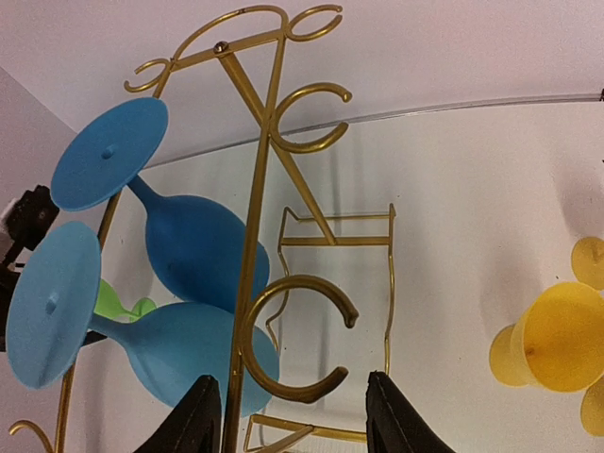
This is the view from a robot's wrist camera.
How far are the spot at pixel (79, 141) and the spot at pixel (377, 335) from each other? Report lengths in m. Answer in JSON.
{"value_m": 0.369}
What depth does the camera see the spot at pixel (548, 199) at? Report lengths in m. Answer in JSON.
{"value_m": 0.361}
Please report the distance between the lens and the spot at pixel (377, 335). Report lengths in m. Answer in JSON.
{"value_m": 0.381}
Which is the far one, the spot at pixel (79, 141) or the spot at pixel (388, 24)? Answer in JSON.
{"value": "spot at pixel (388, 24)"}
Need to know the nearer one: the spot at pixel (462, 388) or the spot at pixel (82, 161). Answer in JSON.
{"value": "spot at pixel (82, 161)"}
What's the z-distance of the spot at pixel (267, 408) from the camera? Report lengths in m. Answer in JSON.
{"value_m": 0.386}
